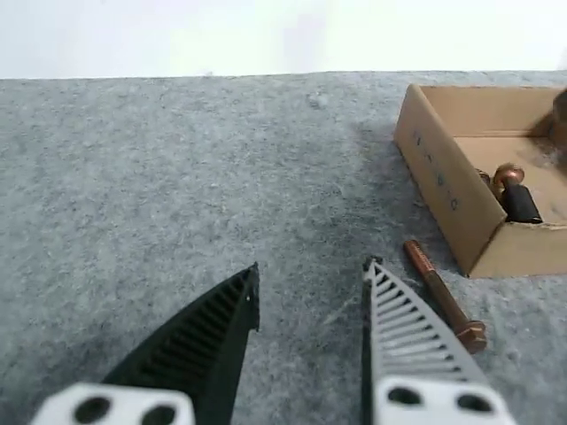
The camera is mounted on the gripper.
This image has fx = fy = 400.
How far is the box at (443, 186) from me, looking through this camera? around 27.0 cm
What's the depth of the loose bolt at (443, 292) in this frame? around 22.4 cm
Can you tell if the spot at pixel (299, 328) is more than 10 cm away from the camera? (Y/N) Y
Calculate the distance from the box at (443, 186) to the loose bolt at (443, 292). around 7.9 cm
